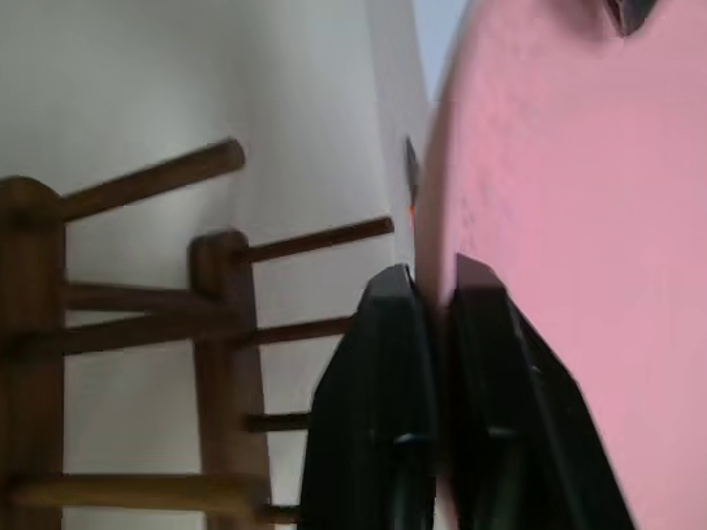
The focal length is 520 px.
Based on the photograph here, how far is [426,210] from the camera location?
3.04 inches

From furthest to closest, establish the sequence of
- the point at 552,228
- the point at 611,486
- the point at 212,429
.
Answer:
the point at 212,429 → the point at 552,228 → the point at 611,486

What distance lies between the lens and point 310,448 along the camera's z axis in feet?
0.204

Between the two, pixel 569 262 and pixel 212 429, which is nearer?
pixel 569 262

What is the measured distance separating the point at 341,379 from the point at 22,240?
0.122 m

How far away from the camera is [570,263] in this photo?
126 mm

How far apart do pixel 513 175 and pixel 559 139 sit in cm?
1.9

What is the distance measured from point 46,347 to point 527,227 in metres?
0.131

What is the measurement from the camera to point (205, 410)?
217mm

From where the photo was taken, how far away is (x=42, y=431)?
142mm

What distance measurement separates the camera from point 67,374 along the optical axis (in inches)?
6.52

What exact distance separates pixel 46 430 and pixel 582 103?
0.166 meters

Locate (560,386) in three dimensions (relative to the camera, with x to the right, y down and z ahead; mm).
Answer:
(27, 16, 66)

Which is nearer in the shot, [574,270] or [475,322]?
[475,322]

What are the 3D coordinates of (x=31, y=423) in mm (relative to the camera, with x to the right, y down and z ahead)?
(-86, 43, 140)

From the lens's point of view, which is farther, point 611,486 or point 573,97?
point 573,97

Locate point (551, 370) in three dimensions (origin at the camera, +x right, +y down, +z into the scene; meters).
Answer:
(0.026, 0.014, 0.067)

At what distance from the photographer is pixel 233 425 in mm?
216

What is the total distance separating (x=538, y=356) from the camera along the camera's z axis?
0.068m

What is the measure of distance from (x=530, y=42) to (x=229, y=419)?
0.179m

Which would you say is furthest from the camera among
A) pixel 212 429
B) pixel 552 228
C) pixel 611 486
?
pixel 212 429

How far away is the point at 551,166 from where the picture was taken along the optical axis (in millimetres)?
122

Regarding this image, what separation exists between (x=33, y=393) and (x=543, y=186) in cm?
14.4
